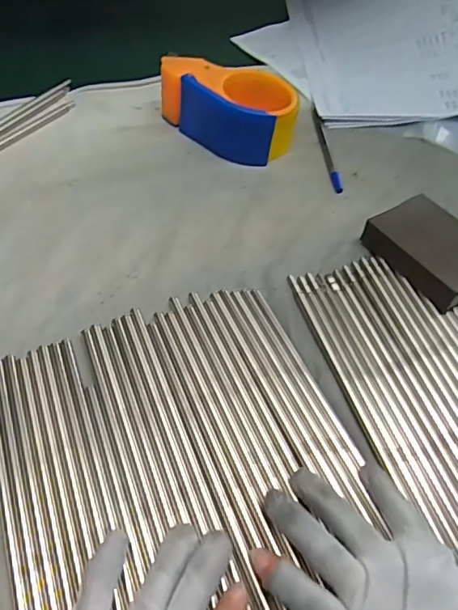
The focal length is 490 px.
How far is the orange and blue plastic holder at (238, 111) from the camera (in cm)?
49.2
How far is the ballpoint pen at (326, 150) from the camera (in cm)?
50.6
